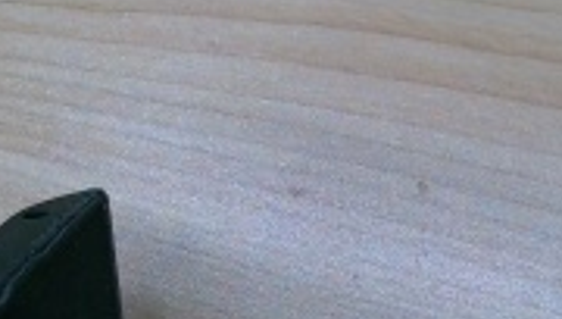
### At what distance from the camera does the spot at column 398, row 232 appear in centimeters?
10.6 cm.

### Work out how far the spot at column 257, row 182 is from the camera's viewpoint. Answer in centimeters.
11.2 cm.

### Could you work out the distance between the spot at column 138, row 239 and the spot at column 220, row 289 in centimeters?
1.6 cm.

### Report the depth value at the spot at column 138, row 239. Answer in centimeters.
10.9 cm.

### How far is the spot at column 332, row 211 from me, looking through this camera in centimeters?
10.8 cm.

